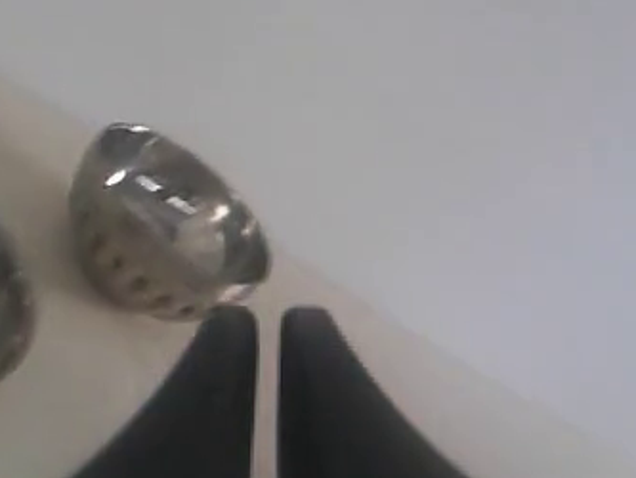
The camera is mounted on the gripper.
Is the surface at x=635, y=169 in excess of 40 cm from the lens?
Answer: Yes.
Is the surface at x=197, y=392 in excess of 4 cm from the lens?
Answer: Yes.
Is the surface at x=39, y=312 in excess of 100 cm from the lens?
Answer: No.
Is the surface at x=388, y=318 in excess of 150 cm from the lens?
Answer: No.
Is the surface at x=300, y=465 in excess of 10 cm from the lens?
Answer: No.
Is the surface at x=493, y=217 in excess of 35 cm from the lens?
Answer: Yes.
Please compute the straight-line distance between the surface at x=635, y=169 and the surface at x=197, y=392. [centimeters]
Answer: 75.4 cm.
